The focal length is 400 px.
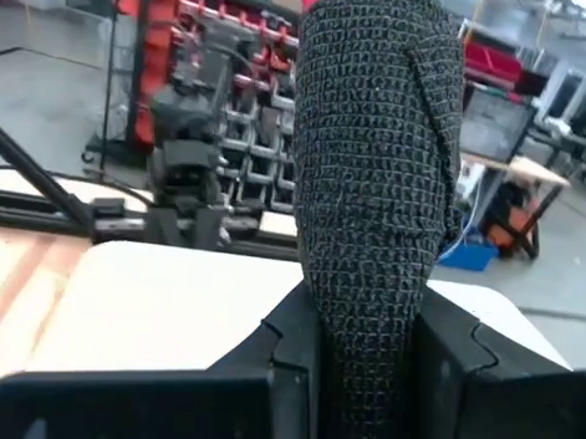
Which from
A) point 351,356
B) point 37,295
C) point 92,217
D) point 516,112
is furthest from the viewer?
point 516,112

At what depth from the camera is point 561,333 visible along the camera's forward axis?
2185 mm

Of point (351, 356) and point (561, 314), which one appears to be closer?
point (351, 356)

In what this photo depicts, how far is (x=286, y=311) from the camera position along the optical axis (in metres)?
0.08

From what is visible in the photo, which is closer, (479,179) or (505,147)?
(505,147)

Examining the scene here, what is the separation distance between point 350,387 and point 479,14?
504.9 cm

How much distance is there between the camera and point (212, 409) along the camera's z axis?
34 millimetres

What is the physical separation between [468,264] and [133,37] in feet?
7.90

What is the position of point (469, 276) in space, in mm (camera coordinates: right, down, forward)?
(1129, 366, 2483)

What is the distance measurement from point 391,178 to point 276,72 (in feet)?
6.68

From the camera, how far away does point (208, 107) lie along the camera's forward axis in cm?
46.0

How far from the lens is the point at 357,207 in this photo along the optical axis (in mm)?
78

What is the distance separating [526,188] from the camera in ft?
9.05

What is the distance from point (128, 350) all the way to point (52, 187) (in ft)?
1.53

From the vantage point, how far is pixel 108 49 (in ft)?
7.18

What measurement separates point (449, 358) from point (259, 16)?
2098 millimetres

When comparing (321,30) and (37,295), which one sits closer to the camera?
(321,30)

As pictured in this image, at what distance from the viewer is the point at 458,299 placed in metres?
0.35

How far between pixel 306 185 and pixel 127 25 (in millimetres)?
2413

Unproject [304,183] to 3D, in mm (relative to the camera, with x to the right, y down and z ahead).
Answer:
(3, -8, 85)

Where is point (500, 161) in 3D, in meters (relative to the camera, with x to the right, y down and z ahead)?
(1.244, -0.349, 2.313)

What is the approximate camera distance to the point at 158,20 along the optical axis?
205.7 cm

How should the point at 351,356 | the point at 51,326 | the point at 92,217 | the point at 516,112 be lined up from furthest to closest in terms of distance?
the point at 516,112 → the point at 92,217 → the point at 51,326 → the point at 351,356
